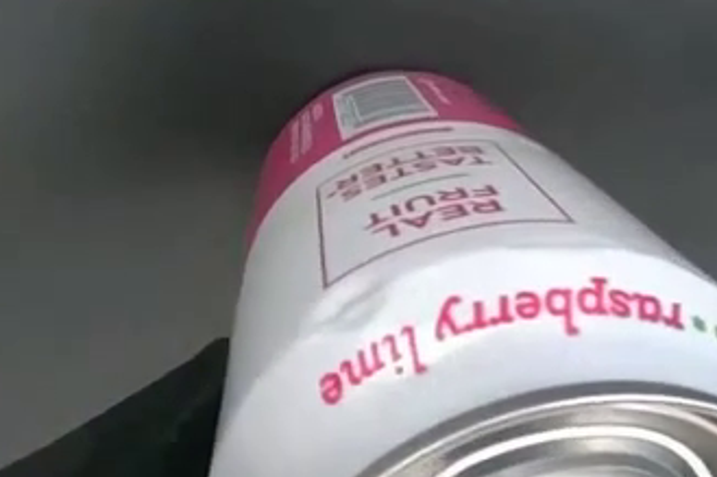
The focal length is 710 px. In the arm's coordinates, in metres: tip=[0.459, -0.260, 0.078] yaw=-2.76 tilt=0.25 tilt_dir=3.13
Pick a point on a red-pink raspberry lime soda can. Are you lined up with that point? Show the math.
Red-pink raspberry lime soda can: at (513, 458)
Spot straight below the gripper: (474, 371)
Offset right in the image ≈ -0.011 m (measured in the arm's xy plane; from this camera angle, the point appears right of the landing spot)
Offset up in the image ≈ 0.019 m (measured in the arm's xy plane; from this camera angle, the point appears below the landing spot)
Image right, in the arm's axes = (cos(yaw), sin(yaw)) = (cos(-2.76), sin(-2.76)) = (-0.928, -0.372)
Image up, in the arm's axes = (-sin(yaw), cos(yaw)) = (0.372, -0.928)
Move = offset right * image right + offset up * image up = -0.011 * (-0.928, -0.372) + 0.019 * (0.372, -0.928) = (0.017, -0.014) m
New position = tip + move = (0.459, -0.260) + (0.017, -0.014) = (0.476, -0.274) m
Distance to move = sqrt(0.017^2 + (-0.014)^2) = 0.022 m
Lined up (within 0.02 m)? 0.022 >= 0.02, so no
